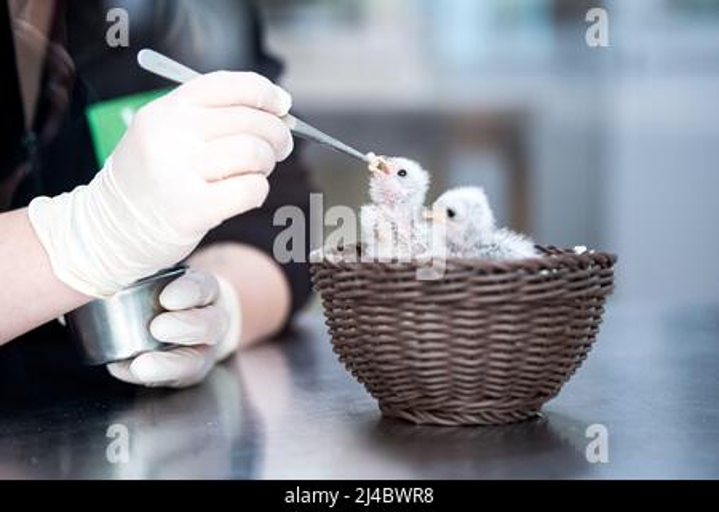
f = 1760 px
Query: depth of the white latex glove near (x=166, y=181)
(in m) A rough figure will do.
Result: Approximately 1.02 m.
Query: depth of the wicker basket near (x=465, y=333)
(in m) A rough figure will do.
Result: Approximately 0.98 m.
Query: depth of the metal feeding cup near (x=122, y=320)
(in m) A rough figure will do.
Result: Approximately 1.11 m.
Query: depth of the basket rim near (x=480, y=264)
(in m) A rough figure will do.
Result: Approximately 0.97 m.
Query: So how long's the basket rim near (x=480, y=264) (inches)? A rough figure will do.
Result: Approximately 7 in.
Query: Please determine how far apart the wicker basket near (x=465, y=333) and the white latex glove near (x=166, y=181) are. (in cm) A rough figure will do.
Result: Approximately 20 cm.
